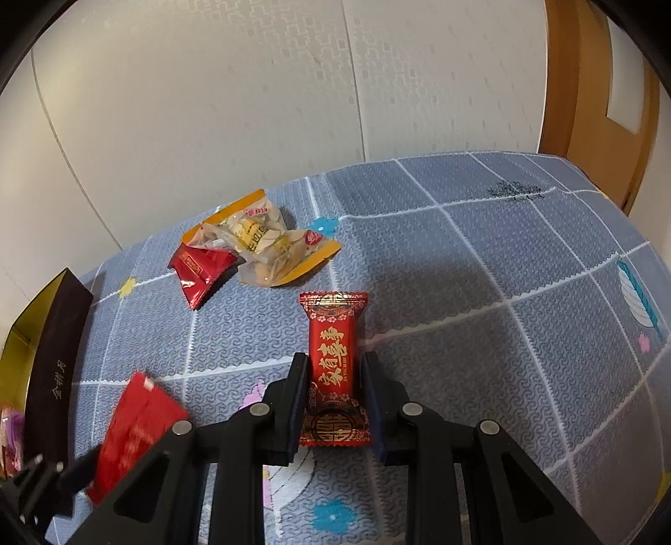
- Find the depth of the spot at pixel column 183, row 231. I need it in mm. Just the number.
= 244
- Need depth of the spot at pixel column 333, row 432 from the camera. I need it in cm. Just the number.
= 10.1
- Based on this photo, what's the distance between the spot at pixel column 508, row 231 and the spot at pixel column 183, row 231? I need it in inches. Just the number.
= 12.6
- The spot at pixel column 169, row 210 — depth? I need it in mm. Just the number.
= 287
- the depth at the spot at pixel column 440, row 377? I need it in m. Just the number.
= 0.118
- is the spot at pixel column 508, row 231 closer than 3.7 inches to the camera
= no
